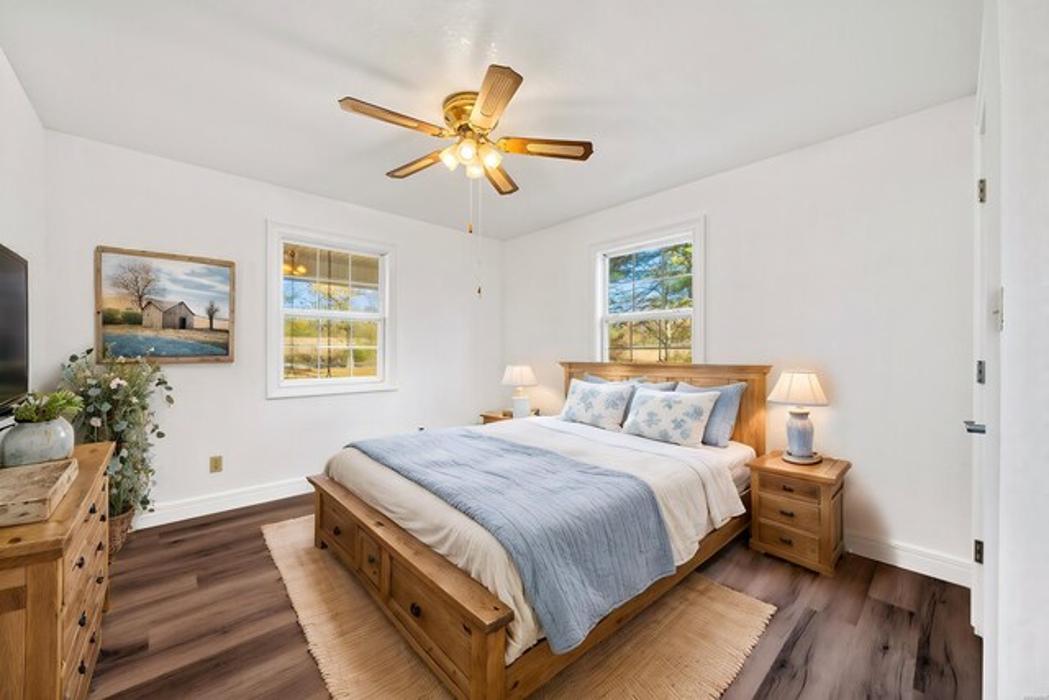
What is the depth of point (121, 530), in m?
2.512
